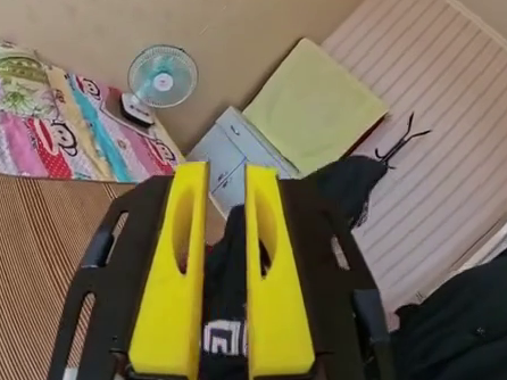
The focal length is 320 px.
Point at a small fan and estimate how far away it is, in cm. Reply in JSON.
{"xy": [164, 76], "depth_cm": 158.3}
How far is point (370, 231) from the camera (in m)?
2.487
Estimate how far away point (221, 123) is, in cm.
265.2
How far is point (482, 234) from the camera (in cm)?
211.2
